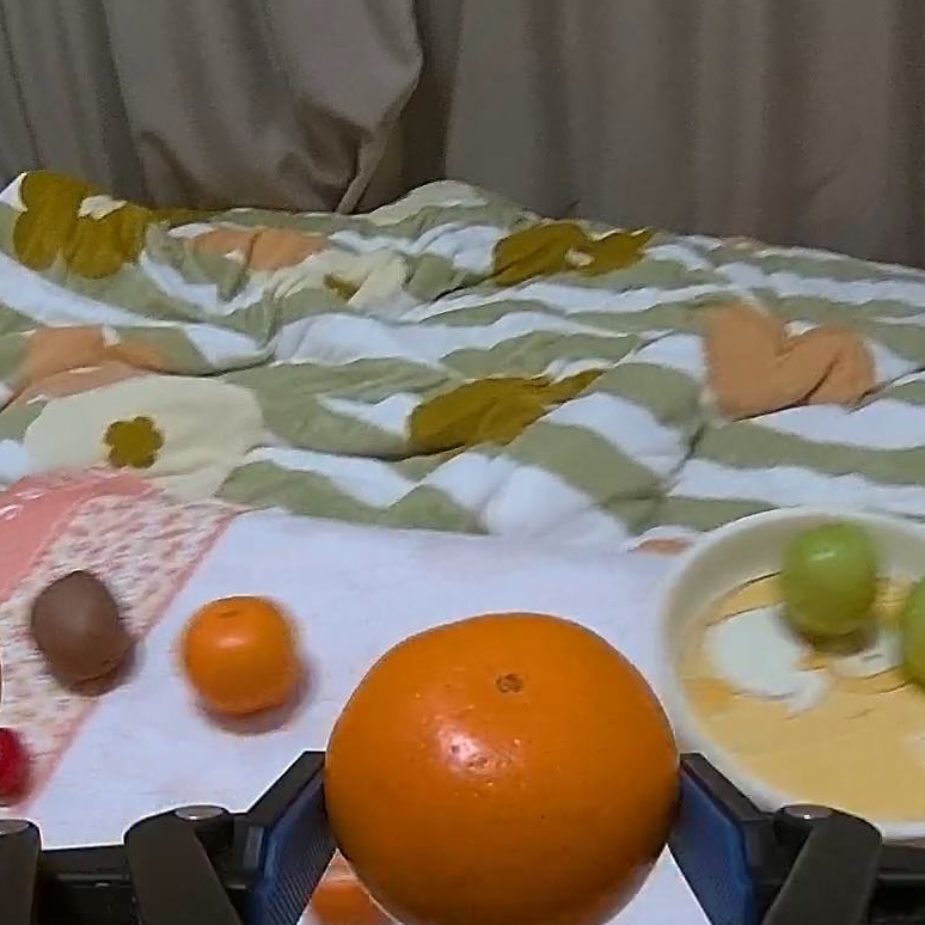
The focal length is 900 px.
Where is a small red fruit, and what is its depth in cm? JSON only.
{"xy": [2, 770], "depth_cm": 35.0}
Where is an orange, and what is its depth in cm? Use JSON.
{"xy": [500, 764], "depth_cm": 11.3}
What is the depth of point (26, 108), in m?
1.406
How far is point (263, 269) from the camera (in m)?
1.173
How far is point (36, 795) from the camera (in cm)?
35.9
